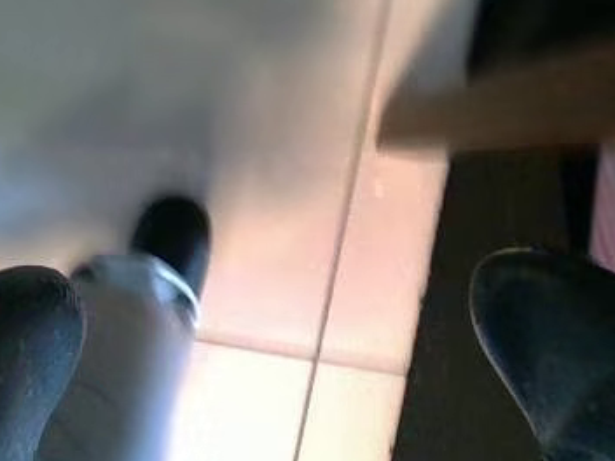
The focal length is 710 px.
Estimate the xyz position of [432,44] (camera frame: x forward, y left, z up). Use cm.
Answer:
(61.6, -10.5, 15.9)

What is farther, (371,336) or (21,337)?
(371,336)

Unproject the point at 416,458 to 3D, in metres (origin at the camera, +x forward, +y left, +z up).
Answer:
(0.682, -0.100, -0.213)

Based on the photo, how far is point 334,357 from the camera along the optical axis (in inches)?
24.09

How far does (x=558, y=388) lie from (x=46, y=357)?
0.203 ft

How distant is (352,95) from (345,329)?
19.8cm

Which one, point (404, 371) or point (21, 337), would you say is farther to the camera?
point (404, 371)

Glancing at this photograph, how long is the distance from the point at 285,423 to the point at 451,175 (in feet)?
0.870

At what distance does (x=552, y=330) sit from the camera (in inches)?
3.58

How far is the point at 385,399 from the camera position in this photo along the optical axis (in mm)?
659

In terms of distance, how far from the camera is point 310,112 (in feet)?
1.980

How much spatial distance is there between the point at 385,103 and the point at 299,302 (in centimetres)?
18.4

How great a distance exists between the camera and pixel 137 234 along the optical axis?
22.79 inches

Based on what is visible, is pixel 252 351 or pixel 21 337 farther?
pixel 252 351

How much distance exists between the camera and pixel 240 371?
0.617 m

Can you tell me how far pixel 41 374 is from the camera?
3.29 inches

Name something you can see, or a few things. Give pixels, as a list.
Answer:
- wooden bar (589, 89)

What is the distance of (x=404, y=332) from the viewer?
615 millimetres
